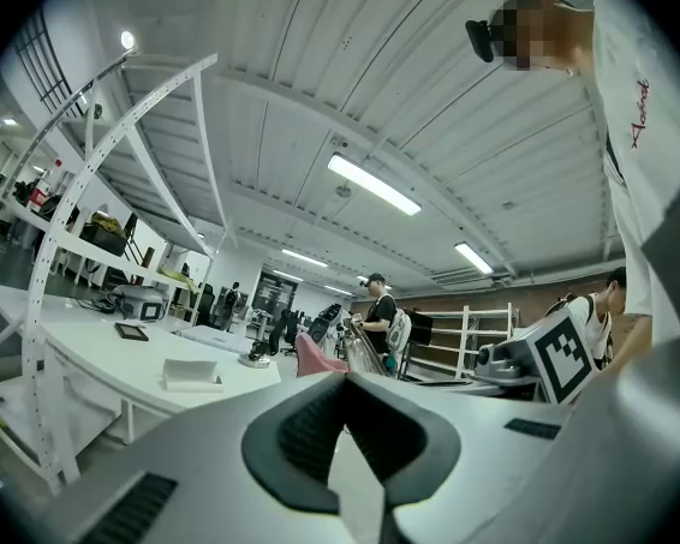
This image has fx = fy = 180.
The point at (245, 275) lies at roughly 468 centimetres from the camera.
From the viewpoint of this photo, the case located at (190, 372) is 39 centimetres away.
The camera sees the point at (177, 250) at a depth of 175 centimetres.
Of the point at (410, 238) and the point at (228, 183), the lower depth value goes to the point at (228, 183).
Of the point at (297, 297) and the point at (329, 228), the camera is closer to the point at (329, 228).
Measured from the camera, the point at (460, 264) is 361 centimetres away.
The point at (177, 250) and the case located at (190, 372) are 213 centimetres apart.
